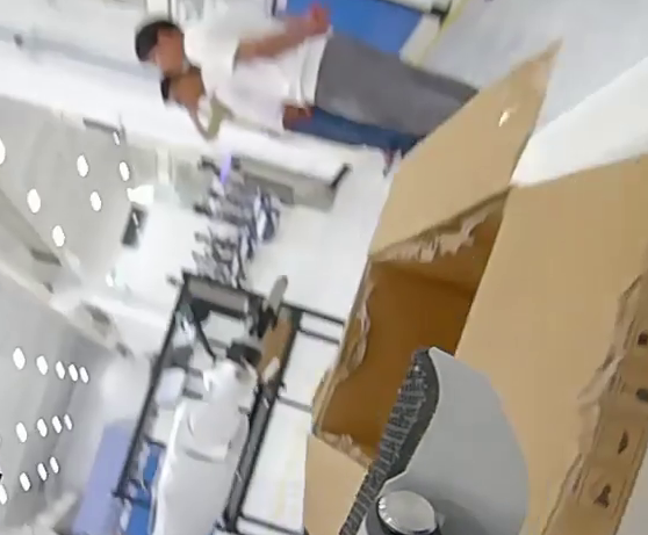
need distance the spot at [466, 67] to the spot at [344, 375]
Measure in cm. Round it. about 315 centimeters
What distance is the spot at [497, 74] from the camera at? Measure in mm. about 2997 millimeters
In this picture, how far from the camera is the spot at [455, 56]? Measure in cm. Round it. about 377 centimeters
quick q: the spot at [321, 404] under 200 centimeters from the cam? yes
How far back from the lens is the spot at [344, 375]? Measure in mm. about 715 millimeters
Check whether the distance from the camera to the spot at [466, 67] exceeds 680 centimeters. no
